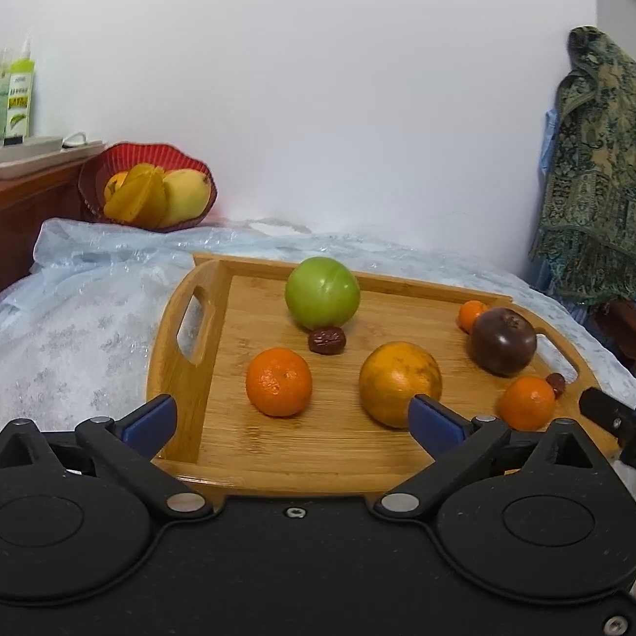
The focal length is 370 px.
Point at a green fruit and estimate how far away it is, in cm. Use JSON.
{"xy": [322, 292], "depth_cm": 27.6}
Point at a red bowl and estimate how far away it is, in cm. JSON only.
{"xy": [119, 157], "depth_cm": 53.2}
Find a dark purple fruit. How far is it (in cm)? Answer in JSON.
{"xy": [502, 341], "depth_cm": 27.4}
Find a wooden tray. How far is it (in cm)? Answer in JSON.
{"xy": [224, 447], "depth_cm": 19.1}
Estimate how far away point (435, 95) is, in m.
0.589
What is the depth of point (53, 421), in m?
0.188
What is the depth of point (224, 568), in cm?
4.4
